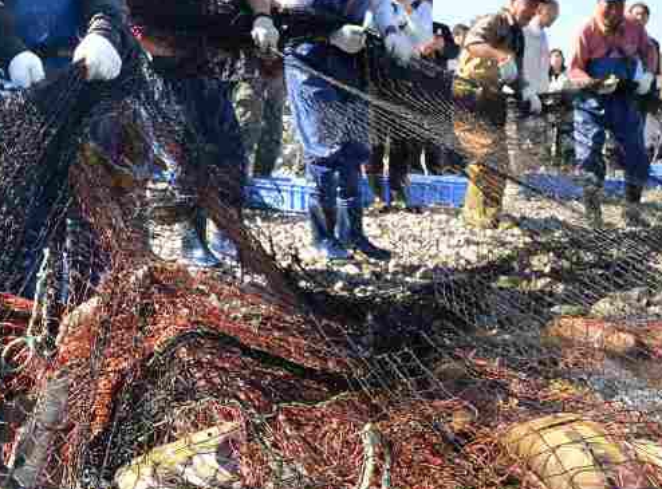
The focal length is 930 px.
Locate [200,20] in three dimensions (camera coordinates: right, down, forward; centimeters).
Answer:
(-87, -148, 638)

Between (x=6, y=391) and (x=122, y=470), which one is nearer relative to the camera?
(x=122, y=470)

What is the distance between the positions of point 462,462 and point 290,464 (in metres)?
0.64

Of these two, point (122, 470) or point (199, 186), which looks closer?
point (122, 470)

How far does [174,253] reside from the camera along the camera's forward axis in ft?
19.6

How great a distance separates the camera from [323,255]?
7.17 m

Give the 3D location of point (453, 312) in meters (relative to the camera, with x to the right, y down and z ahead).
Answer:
(0.66, 0.37, 4.93)

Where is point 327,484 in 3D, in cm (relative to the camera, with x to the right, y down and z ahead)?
(-1, 79, 300)

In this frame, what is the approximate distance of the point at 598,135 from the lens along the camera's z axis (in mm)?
9590

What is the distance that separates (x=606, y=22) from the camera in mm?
9570

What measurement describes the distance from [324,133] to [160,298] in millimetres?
3736

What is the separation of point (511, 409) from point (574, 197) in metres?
3.53

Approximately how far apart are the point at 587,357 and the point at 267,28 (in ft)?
10.1

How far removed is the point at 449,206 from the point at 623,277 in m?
3.83

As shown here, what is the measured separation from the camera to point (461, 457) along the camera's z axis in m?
3.20

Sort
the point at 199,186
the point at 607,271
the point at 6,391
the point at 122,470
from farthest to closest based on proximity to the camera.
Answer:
the point at 607,271
the point at 199,186
the point at 6,391
the point at 122,470

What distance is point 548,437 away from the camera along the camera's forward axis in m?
3.42

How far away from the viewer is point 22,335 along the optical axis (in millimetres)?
3894

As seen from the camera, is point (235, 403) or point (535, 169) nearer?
point (235, 403)

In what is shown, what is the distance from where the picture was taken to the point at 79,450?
2947 millimetres

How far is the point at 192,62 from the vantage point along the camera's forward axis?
20.9 feet

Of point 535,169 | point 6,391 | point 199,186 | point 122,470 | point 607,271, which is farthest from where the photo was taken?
point 535,169

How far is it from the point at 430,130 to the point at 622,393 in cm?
241
